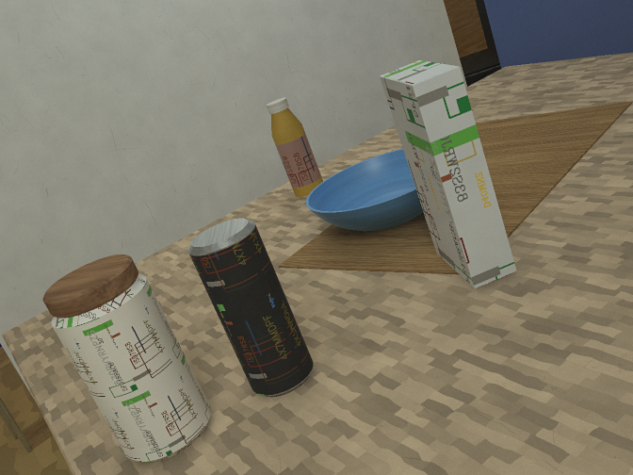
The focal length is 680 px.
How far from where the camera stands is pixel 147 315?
1.582 ft

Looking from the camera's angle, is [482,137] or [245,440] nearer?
[245,440]

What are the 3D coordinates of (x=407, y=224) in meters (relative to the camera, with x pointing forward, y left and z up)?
(0.751, -0.100, 0.014)

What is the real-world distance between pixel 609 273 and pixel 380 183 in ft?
1.233

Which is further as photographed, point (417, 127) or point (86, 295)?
point (417, 127)

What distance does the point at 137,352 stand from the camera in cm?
47.6

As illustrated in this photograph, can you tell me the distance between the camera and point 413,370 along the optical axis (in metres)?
0.496

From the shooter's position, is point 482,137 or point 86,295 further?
point 482,137

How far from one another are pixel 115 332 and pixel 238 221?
11.8 cm

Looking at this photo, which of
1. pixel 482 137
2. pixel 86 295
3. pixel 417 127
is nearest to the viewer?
pixel 86 295

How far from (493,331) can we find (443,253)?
136 mm

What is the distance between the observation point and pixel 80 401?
64.6cm

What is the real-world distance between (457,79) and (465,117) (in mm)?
30

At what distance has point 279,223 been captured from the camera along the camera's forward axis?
92.1cm

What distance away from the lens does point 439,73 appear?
1.681ft

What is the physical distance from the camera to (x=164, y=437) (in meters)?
0.495

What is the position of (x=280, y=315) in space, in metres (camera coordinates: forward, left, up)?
(0.512, 0.027, -0.058)

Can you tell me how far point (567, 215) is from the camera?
2.091ft

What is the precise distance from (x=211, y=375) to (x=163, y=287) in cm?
27.6

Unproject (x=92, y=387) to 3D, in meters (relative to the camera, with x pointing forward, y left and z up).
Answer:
(0.486, 0.158, -0.106)

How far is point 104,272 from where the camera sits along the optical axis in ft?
1.570

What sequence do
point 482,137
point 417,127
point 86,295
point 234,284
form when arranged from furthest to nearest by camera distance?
point 482,137 > point 417,127 > point 234,284 > point 86,295

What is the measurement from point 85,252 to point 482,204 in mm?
740
